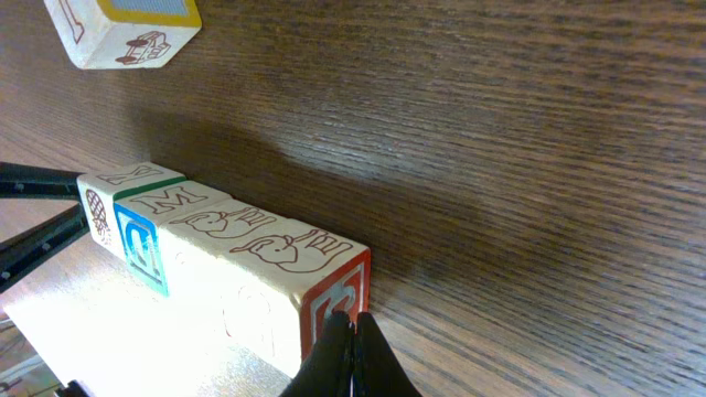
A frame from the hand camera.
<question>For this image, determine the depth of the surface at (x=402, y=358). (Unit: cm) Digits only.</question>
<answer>11.1</answer>
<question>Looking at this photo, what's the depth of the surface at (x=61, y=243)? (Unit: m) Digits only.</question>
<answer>0.148</answer>
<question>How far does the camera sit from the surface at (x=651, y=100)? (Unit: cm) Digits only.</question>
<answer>6.0</answer>
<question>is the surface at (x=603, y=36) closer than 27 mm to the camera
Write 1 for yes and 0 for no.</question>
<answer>0</answer>
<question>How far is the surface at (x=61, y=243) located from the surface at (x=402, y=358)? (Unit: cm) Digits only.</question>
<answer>14.5</answer>
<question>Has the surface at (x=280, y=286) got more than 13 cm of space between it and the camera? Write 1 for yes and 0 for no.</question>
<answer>0</answer>
